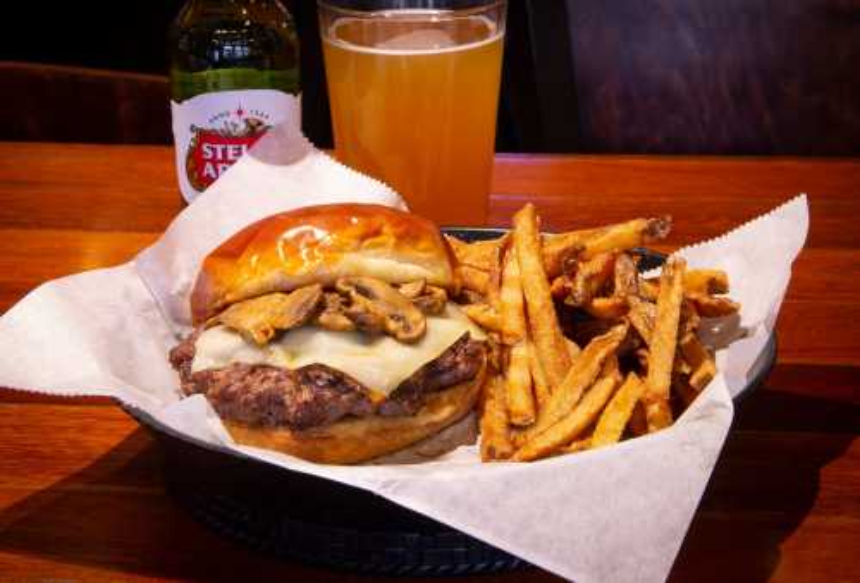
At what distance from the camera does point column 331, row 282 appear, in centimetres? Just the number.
72.9
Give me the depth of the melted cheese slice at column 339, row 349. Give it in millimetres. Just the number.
693
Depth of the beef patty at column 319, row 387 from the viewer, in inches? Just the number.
26.7
